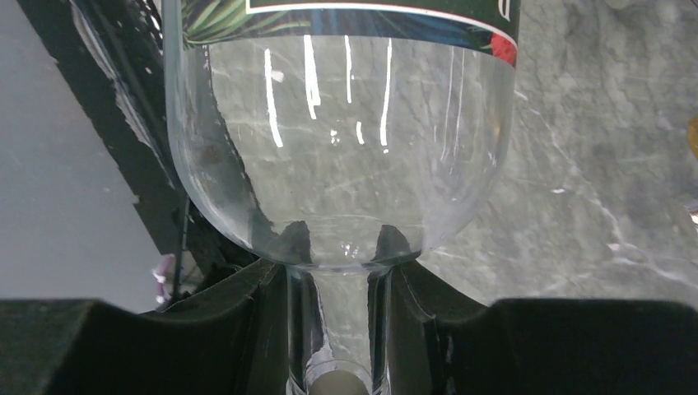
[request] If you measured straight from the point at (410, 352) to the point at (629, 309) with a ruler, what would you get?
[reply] Roughly 3.9cm in a straight line.
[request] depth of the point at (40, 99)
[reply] It's roughly 34.4cm from the lens.
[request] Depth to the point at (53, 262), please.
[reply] It's about 43.7cm away.
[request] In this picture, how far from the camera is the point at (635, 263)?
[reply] It's 31.1cm away.
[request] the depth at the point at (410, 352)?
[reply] 6.4cm.
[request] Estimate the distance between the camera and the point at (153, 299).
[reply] 43.5cm, roughly.
